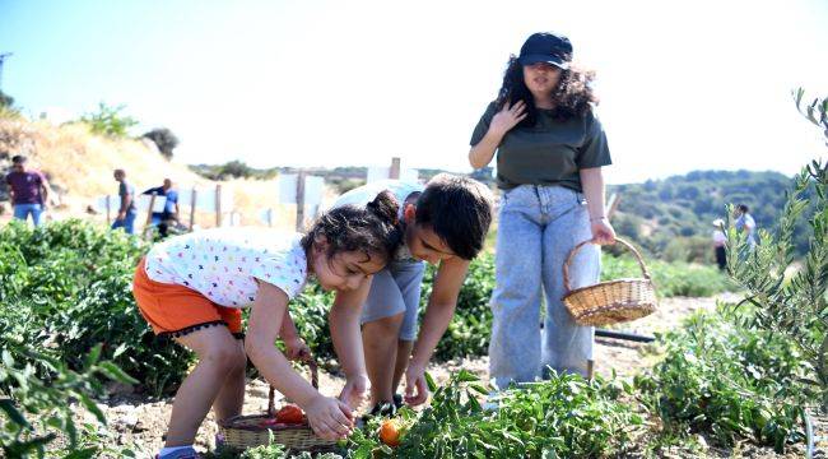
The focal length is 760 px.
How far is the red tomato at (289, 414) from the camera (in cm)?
235.4
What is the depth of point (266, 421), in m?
2.27
